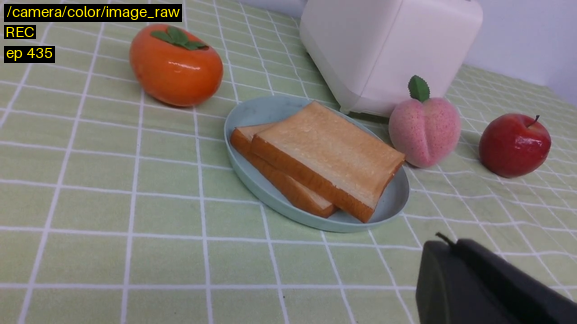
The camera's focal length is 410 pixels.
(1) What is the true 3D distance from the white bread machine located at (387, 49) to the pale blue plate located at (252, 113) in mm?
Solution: 162mm
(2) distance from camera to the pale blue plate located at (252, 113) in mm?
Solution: 415mm
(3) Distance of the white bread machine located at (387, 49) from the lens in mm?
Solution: 439mm
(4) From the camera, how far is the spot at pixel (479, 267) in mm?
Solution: 99mm
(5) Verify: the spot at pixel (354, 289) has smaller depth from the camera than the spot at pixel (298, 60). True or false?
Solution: True
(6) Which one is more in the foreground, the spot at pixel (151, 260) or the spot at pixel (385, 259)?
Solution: The spot at pixel (151, 260)
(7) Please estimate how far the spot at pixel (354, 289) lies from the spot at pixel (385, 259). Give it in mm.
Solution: 51mm
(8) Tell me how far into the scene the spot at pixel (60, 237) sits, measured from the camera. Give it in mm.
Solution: 242mm
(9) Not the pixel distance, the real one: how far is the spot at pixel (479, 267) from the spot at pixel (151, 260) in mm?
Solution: 205mm
